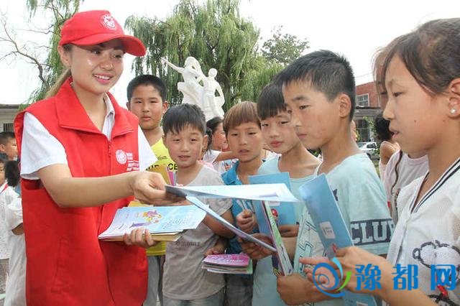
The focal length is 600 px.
Weighing the white shirt at (55, 151) against the colorful pamphlet at (237, 192) for camera distance, the nearer is the colorful pamphlet.
The estimate for the length of the colorful pamphlet at (237, 192) is 0.26 metres.
